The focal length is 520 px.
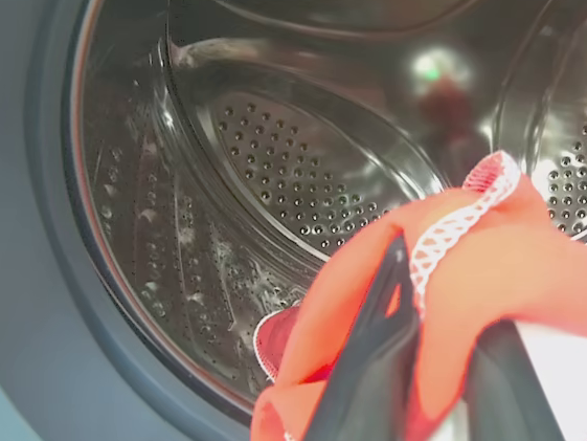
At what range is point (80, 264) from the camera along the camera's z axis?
227 mm

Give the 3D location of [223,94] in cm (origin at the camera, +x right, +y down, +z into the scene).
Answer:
(-6.0, -11.0, 46.9)

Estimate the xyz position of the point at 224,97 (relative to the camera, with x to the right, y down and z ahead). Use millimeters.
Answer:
(-59, -108, 470)

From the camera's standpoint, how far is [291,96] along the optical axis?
1.532 ft

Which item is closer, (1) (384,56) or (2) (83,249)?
(2) (83,249)

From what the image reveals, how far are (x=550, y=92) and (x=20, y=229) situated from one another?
37.6 centimetres

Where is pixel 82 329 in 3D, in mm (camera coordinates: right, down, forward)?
(-78, 41, 227)

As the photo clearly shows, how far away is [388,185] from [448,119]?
0.281 feet

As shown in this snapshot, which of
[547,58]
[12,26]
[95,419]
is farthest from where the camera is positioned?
[547,58]

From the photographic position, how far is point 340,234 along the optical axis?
19.54 inches

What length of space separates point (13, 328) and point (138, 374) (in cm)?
7.4

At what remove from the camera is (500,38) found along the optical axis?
0.389 m

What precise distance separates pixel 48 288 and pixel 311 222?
0.312 metres

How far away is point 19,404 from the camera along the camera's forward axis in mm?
191

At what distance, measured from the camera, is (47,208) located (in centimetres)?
20.3

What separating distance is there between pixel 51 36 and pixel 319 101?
0.320 m

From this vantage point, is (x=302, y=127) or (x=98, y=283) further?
(x=302, y=127)

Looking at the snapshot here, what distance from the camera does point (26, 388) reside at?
194 millimetres

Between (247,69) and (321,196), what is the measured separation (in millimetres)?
133

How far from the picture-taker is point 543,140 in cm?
40.8

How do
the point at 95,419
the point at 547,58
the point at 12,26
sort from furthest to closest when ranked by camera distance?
the point at 547,58 → the point at 95,419 → the point at 12,26

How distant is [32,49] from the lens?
6.17 inches

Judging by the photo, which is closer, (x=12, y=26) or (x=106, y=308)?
(x=12, y=26)
